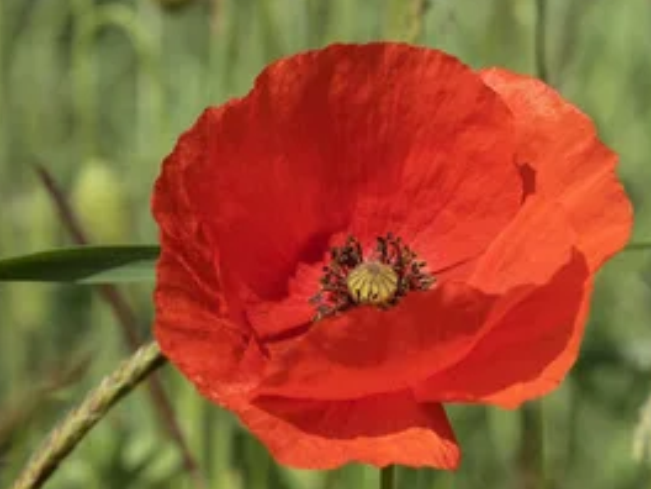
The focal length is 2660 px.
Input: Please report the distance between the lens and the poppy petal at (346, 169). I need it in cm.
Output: about 41.0 centimeters
